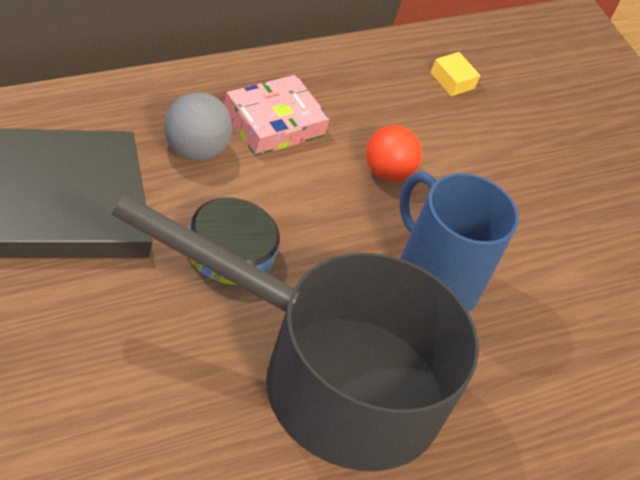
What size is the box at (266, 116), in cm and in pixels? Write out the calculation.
Actual size ≈ 8.9 cm
Edges: (233, 126), (316, 103)
Size in the image = √((316 - 233)² + (126 - 103)²) = 86 px
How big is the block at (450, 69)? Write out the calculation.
Actual size ≈ 4.6 cm
Edges: (441, 58), (468, 89)
Size in the image = √((468 - 441)² + (89 - 58)²) = 41 px
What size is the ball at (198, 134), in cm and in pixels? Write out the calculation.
Actual size ≈ 6.5 cm
Edges: (198, 93), (198, 160)
Size in the image = 160 - 93 = 67 px
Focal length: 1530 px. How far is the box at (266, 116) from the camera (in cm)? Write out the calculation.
Distance = focal length × actual size / size in the image = 1530 × 8.9 / 86 = 158.3 cm
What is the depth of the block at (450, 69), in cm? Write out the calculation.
Distance = focal length × actual size / size in the image = 1530 × 4.6 / 41 = 171.7 cm
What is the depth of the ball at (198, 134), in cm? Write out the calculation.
Distance = focal length × actual size / size in the image = 1530 × 6.5 / 67 = 148.4 cm
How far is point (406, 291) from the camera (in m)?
1.38
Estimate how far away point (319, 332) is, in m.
1.40
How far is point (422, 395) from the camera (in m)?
1.38
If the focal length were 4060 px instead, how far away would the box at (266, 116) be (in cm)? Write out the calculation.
Distance = focal length × actual size / size in the image = 4060 × 8.9 / 86 = 420.2 cm
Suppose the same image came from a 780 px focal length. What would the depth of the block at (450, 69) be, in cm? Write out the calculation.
Distance = focal length × actual size / size in the image = 780 × 4.6 / 41 = 87.5 cm
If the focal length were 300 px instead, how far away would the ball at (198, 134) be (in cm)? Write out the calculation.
Distance = focal length × actual size / size in the image = 300 × 6.5 / 67 = 29.1 cm
